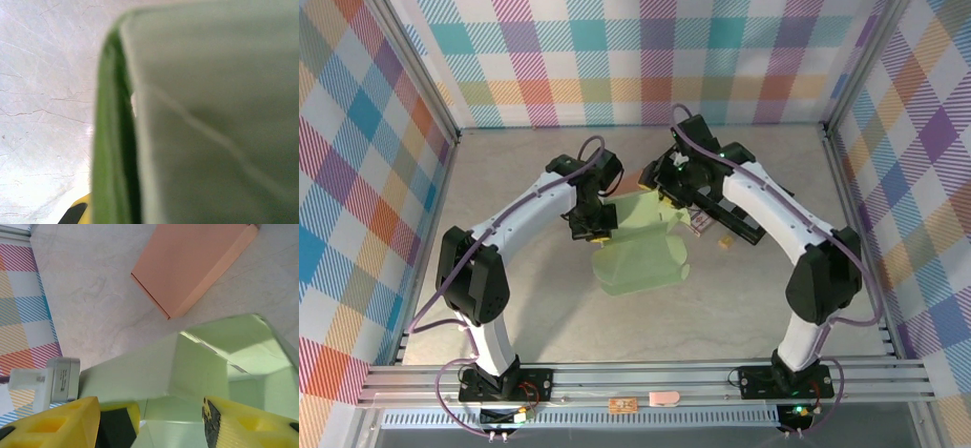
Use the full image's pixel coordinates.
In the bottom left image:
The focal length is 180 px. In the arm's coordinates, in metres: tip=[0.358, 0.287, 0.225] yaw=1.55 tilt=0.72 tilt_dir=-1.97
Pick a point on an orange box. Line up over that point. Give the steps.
Orange box: at (191, 266)
Where the gripper would land: (156, 401)
Offset right in the image ~ -0.061 m (measured in the arm's xy plane; from this camera angle, the point appears right of the landing spot)
Offset up in the image ~ 0.092 m
Image right, in the arm's axes = (cos(yaw), sin(yaw)) = (cos(1.55), sin(1.55)) = (0.021, 1.000)
Image up, in the arm's axes = (-sin(yaw), cos(yaw)) = (-1.000, 0.021)
Move = offset right * image right + offset up * image up = -0.061 * (0.021, 1.000) + 0.092 * (-1.000, 0.021) = (-0.093, -0.059) m
Goal = tip + move = (0.358, 0.287) + (-0.093, -0.059) = (0.265, 0.228) m
Length of the move = sqrt((-0.093)**2 + (-0.059)**2) = 0.110 m
Lined up already (within 0.02 m)? 0.110 >= 0.02, so no
